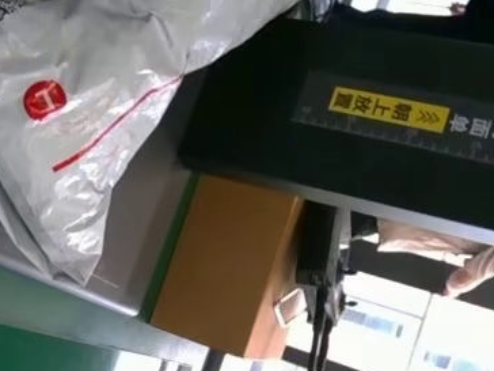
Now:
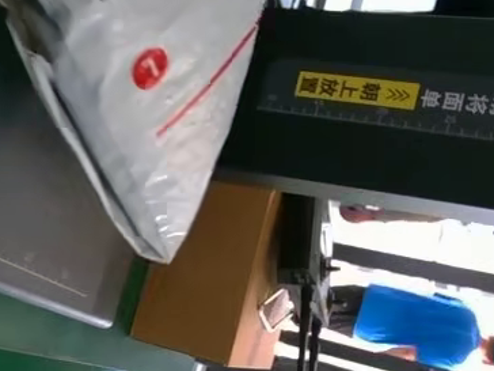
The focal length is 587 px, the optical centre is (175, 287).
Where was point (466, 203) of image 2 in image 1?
[482, 226]
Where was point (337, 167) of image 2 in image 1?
[360, 181]
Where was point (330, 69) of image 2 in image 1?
[364, 87]
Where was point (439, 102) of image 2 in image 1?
[466, 128]
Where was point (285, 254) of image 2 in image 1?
[305, 256]
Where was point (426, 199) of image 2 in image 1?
[445, 219]
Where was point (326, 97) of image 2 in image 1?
[359, 113]
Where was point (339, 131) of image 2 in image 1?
[369, 147]
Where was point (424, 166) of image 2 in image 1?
[447, 188]
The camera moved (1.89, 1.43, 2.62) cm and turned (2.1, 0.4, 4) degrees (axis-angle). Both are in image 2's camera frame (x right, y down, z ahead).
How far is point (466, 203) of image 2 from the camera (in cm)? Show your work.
Match in image 1: (482, 226)
Lens distortion: small
Without the rotation = (482, 226) rotated by (-2.1, -0.4, -4) degrees = (471, 227)
Shift in y = 227 - 203 = 24 px
Pixels from centre = 227 - 287 = -60 px
Depth = (focal length * move down - pixels from centre * move ahead) / shift = (587 * 1.43 - (-60) * 2.62) / 24 = (839.41 - (-157.2)) / 24 = 996.61 / 24 = 41.5 cm
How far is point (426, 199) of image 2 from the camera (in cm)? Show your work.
Match in image 1: (445, 219)
Lens distortion: small
Without the rotation = (445, 219) rotated by (-2.1, -0.4, -4) degrees = (434, 223)
Shift in y = 223 - 199 = 24 px
Pixels from centre = 223 - 287 = -64 px
Depth = (focal length * move down - pixels from centre * move ahead) / shift = (587 * 1.43 - (-64) * 2.62) / 24 = (839.41 - (-167.68)) / 24 = 1007.09 / 24 = 42.0 cm
